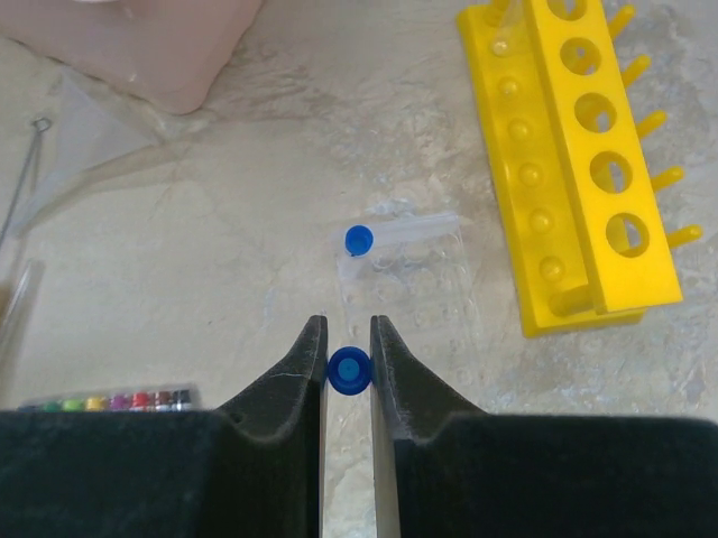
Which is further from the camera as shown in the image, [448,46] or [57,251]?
[448,46]

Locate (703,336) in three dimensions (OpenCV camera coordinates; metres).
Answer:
(0.226, 0.045, 0.317)

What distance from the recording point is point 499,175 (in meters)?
0.32

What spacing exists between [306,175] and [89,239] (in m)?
0.14

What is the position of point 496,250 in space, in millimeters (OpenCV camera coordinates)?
(89, -12, 318)

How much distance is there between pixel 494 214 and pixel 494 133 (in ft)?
0.17

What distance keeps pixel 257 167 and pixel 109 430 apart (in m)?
0.30

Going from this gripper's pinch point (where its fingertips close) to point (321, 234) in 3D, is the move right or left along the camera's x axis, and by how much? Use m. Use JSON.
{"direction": "left", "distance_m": 0.021}

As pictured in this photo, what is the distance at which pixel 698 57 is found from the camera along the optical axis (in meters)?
0.36

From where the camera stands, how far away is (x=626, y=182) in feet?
0.79

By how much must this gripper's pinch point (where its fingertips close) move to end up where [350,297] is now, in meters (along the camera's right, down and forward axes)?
(-0.003, 0.000, 0.154)

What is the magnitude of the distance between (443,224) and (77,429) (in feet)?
0.98

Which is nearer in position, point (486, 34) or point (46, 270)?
point (46, 270)

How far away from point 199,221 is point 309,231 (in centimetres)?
6.9

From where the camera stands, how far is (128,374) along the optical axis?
28.2cm

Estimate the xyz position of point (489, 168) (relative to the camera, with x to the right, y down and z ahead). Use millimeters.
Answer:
(88, -68, 331)

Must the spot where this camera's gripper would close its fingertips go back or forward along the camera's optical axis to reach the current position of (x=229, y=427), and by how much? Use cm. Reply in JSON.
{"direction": "back", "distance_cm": 10.8}

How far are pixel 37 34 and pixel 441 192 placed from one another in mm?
255

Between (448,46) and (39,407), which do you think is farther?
(448,46)

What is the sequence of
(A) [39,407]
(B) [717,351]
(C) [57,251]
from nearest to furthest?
(A) [39,407] < (C) [57,251] < (B) [717,351]

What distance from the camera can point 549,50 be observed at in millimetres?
247

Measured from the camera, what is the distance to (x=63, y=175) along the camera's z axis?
305 mm

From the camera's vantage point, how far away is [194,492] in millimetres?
34

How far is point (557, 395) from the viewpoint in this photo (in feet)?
0.99

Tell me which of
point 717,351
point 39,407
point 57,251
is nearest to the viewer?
point 39,407

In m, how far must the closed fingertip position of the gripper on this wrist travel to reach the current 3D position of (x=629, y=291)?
0.15

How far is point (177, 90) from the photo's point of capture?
280mm
